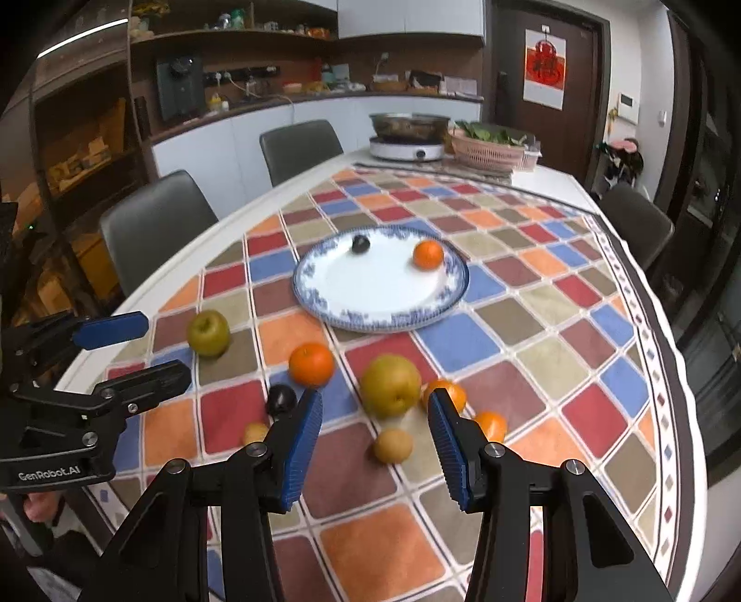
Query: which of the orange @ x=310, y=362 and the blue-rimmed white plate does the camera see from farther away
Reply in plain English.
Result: Looks like the blue-rimmed white plate.
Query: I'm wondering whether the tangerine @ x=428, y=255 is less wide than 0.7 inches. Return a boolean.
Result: False
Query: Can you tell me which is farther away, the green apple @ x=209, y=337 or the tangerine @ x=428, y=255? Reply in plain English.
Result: The tangerine lies farther out.
